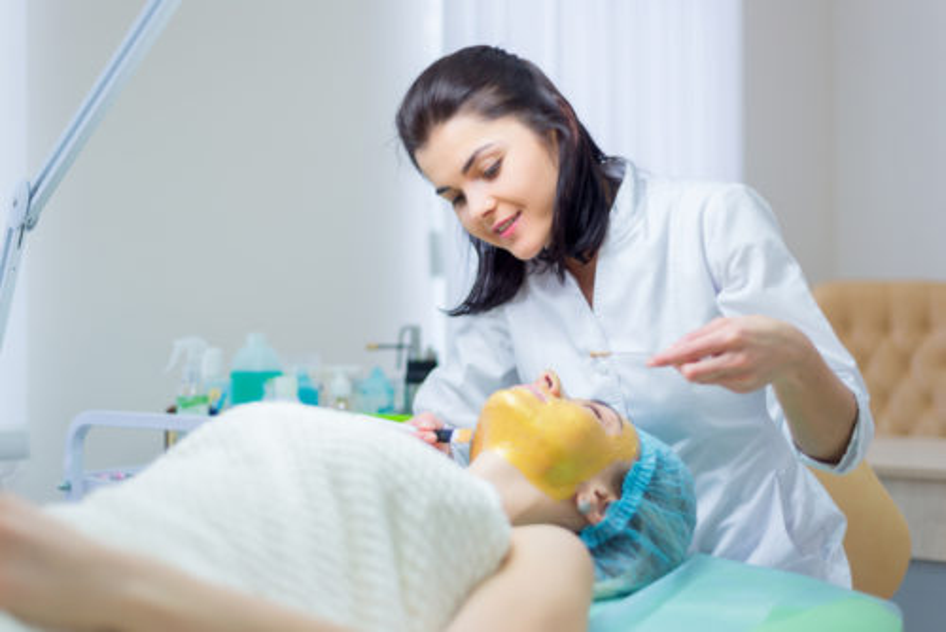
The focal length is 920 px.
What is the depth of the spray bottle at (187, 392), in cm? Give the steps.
Endpoints: (178, 338), (175, 442)
Physical size ≈ 23.4 cm
Apparent size = √((178 − 175)² + (442 − 338)²) = 104 px
Distance = focal length × physical size / apparent size = 920 × 23.4 / 104 = 207.0 cm
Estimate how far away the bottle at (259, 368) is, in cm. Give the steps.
Endpoints: (269, 344), (230, 404)
Physical size ≈ 16.3 cm
Apparent size = √((269 − 230)² + (404 − 344)²) = 72 px
Distance = focal length × physical size / apparent size = 920 × 16.3 / 72 = 208.3 cm
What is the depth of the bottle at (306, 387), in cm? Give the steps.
Endpoints: (306, 369), (307, 404)
Physical size ≈ 8.1 cm
Apparent size = √((307 − 306)² + (404 − 369)²) = 35 px
Distance = focal length × physical size / apparent size = 920 × 8.1 / 35 = 212.9 cm
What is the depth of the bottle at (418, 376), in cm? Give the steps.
Endpoints: (435, 353), (403, 408)
Physical size ≈ 16.6 cm
Apparent size = √((435 − 403)² + (408 − 353)²) = 64 px
Distance = focal length × physical size / apparent size = 920 × 16.6 / 64 = 238.6 cm
